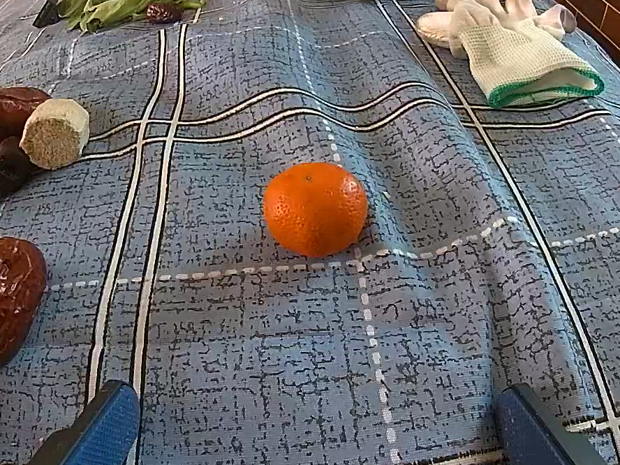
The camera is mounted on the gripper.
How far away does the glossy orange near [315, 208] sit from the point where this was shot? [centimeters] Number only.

12.5

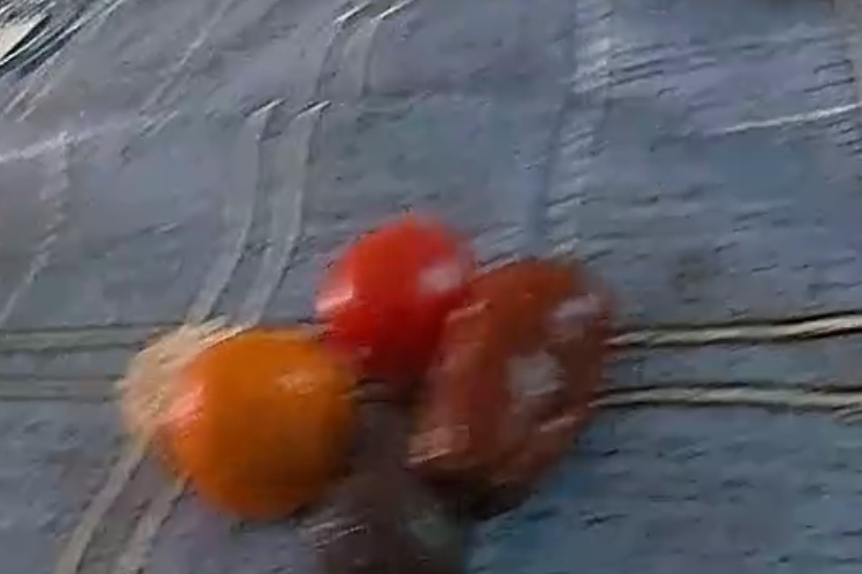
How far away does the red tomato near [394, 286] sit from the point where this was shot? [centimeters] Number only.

17.6

